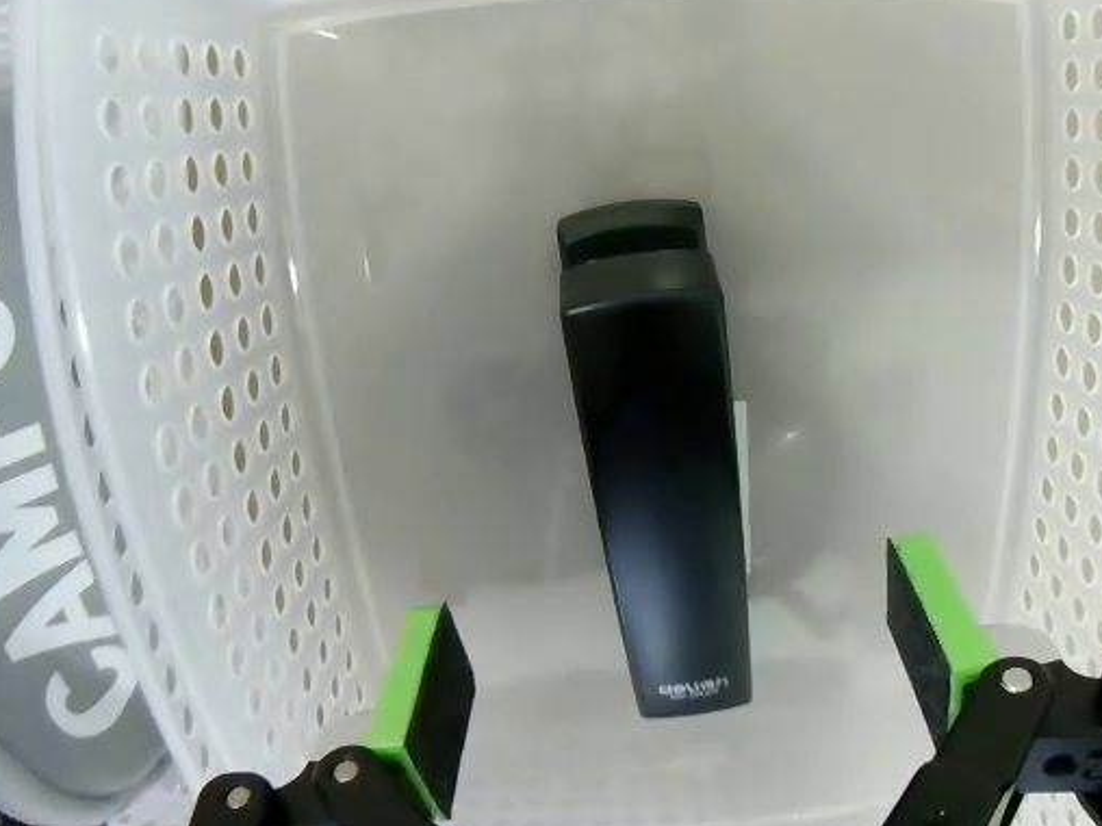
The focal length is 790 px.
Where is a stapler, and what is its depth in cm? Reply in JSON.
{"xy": [654, 458], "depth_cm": 14.2}
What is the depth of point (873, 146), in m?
0.18
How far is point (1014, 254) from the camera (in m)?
0.18
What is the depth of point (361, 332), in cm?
18.2
